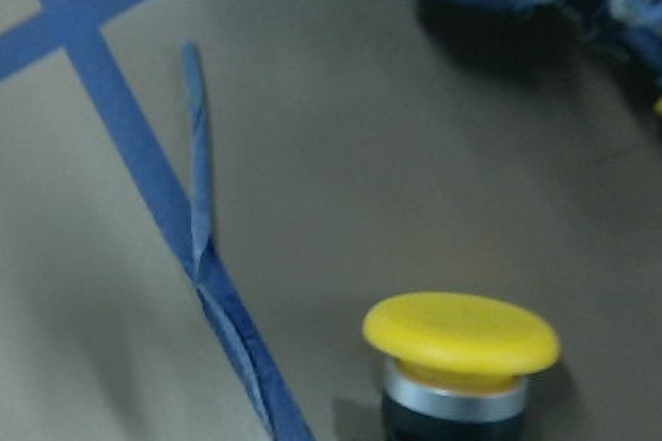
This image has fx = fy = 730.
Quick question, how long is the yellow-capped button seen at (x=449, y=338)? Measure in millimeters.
about 39 mm
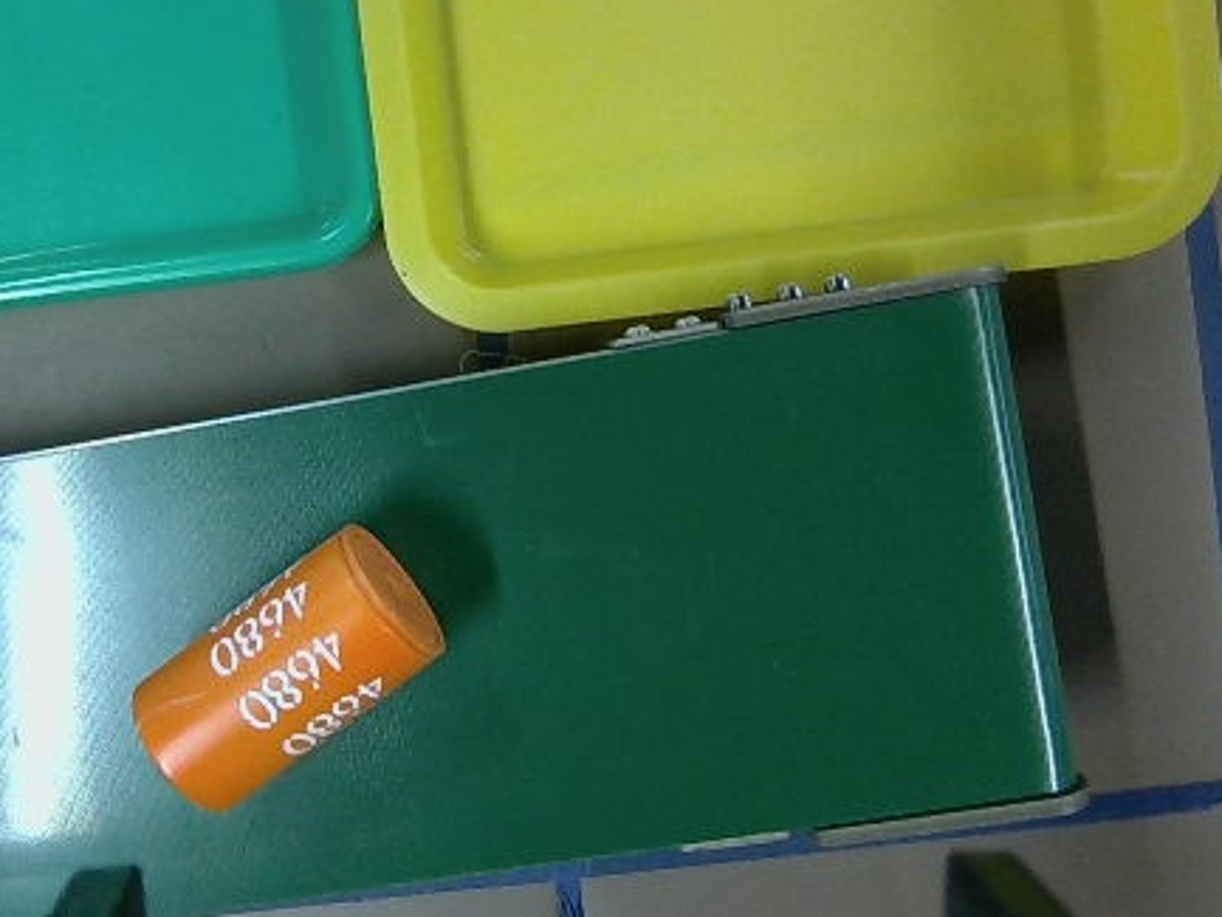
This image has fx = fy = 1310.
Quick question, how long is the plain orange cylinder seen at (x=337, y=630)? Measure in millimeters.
about 91 mm
